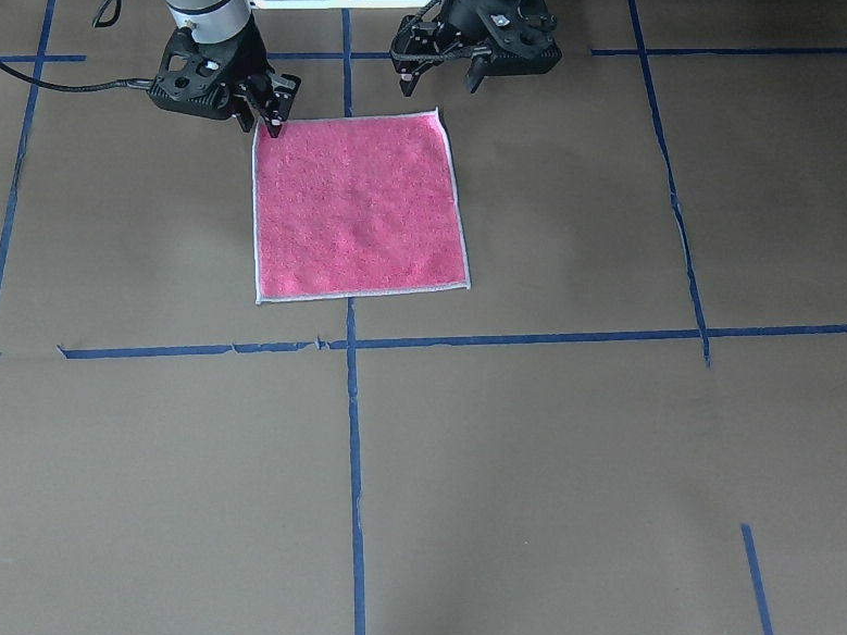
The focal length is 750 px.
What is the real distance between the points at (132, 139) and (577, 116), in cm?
56.5
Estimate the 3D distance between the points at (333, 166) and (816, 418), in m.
0.618
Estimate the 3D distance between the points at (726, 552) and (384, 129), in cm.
60.7
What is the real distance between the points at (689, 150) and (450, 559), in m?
0.585
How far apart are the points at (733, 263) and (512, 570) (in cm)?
44.2
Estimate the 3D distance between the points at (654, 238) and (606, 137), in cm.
15.0
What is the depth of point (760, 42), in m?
1.037
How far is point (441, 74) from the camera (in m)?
0.991
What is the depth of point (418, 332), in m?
0.845
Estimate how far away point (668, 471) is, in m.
0.792
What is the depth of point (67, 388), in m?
0.806
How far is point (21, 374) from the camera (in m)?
0.807
